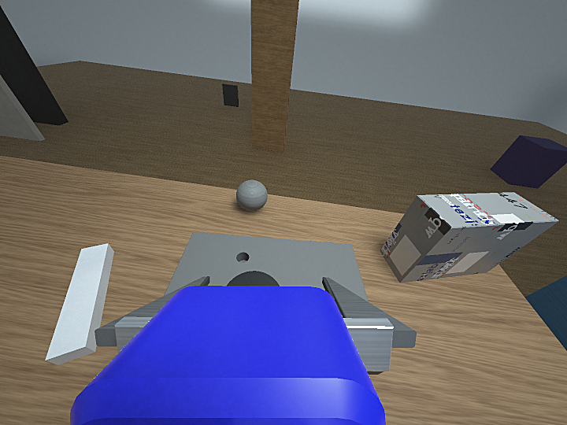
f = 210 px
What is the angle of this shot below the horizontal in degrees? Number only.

42

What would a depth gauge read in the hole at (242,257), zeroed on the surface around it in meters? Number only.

0.013

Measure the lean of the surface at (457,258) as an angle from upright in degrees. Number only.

0

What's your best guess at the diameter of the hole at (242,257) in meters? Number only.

0.012

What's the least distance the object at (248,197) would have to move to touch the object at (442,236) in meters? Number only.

0.148

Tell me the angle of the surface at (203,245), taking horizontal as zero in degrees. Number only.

0

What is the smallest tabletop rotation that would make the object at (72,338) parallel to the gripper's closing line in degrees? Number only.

67

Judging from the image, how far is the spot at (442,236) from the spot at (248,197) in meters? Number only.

0.190

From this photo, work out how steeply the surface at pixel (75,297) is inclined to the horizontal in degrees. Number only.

0

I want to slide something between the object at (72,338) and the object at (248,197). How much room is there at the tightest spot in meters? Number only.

0.134

